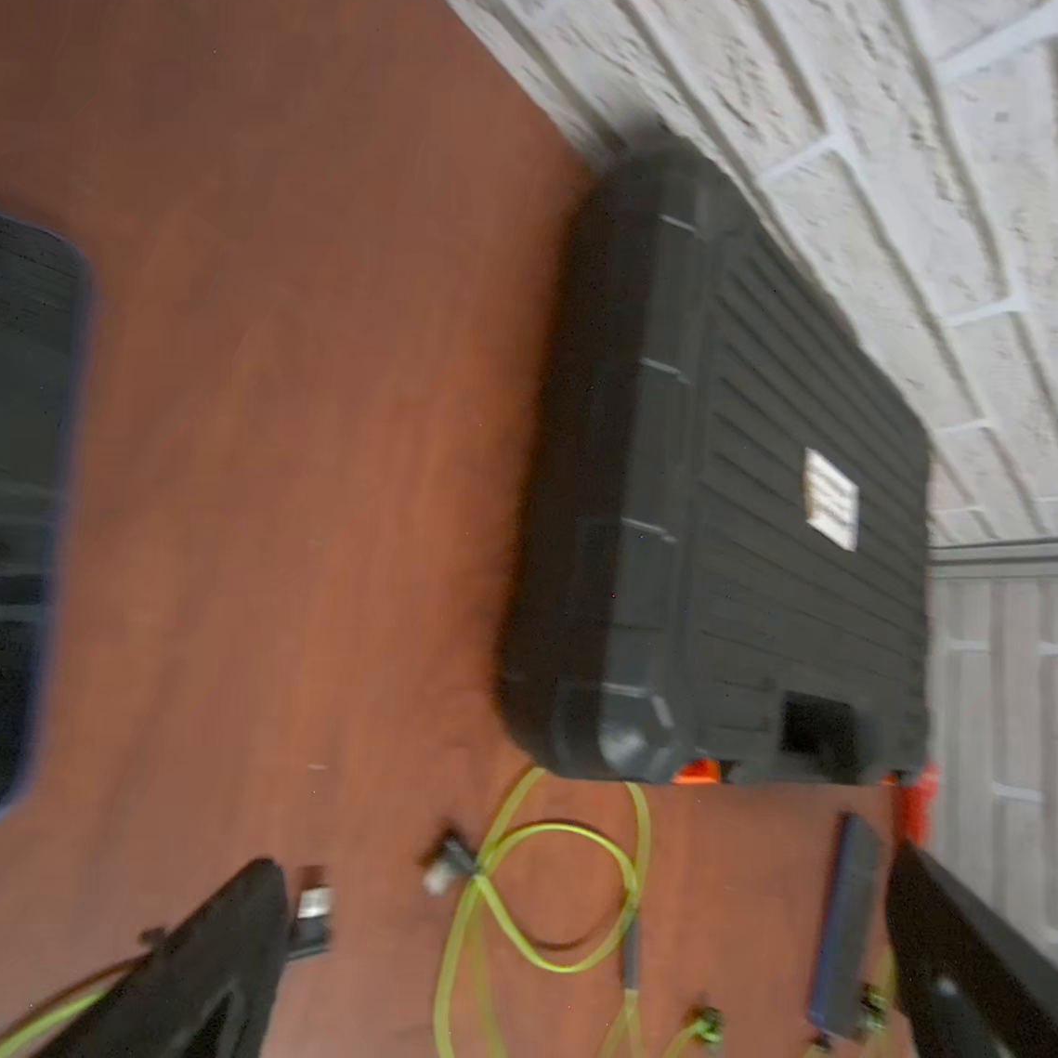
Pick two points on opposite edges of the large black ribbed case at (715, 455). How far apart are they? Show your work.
Actual span ≈ 25.4 cm
Opposite edges: (713, 759), (718, 169)
Span in the image = √((718 - 713)² + (759 - 169)²) = 590 px
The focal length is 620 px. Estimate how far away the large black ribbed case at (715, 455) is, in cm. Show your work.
Distance = focal length × actual span / span in the image = 620 × 25.4 / 590 = 26.7 cm
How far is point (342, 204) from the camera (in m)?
0.25
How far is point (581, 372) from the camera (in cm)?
28.9
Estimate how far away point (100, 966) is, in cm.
17.5
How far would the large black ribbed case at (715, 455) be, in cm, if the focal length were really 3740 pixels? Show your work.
Distance = focal length × actual span / span in the image = 3740 × 25.4 / 590 = 161.0 cm
